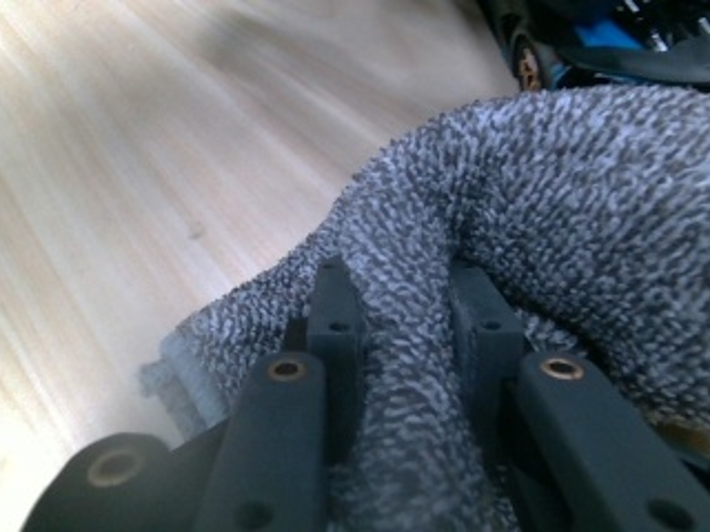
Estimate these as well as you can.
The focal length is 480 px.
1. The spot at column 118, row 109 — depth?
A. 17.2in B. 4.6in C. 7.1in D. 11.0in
C
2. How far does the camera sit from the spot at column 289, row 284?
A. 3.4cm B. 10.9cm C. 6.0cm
B
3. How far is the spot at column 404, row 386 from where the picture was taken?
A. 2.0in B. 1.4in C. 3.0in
C
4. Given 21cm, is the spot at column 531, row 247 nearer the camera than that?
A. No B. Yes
B
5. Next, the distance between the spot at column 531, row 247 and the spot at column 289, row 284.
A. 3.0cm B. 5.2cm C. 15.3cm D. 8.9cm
B
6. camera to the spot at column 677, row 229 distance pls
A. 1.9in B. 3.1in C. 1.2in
B
